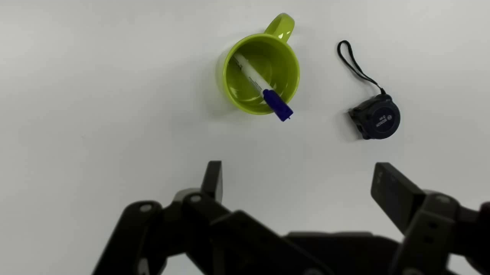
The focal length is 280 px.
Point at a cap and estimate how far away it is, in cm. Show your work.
Pixel: (277, 104)
Opposite edges: (263, 90), (289, 118)
Apparent size = √((289 - 263)² + (118 - 90)²) = 38 px
Physical size ≈ 4.3 cm
Distance from the camera = focal length · physical size / apparent size = 280 · 4.3 / 38 = 31.7 cm
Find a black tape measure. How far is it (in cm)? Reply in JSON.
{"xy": [381, 117], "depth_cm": 41.1}
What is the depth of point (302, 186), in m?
0.447
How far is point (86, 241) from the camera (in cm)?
40.1
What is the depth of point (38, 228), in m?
0.384
